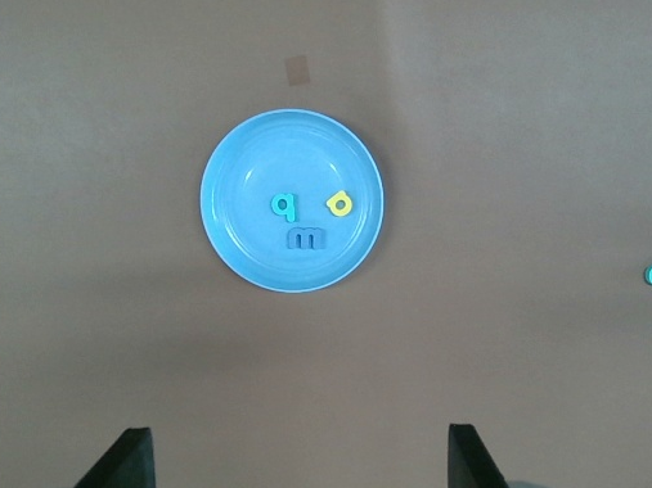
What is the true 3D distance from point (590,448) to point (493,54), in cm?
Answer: It comes to 47.7 centimeters.
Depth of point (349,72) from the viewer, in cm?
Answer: The camera is 53.8 centimeters from point (349,72).
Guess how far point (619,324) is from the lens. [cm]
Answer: Estimated at 56.7 centimeters.
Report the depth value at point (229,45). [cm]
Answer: Roughly 53.9 centimeters.
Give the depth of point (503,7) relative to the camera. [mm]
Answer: About 520 millimeters from the camera.
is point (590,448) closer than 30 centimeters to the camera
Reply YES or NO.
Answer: NO
